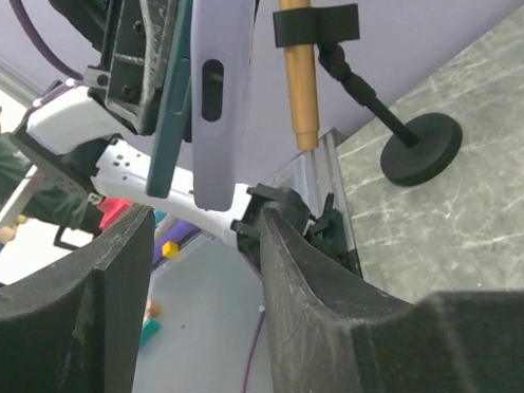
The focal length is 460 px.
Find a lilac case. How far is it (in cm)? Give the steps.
Pixel: (222, 10)
Edge pixels: (191, 55), (249, 59)
Size in the image = √((249 − 191)² + (59 − 55)²) = 58 px
Actual size ≈ 1.4 cm
Depth = focal length × actual size / size in the image = 460 × 1.4 / 58 = 11.1 cm
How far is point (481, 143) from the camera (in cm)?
52.2
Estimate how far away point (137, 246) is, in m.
0.118
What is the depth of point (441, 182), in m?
0.535
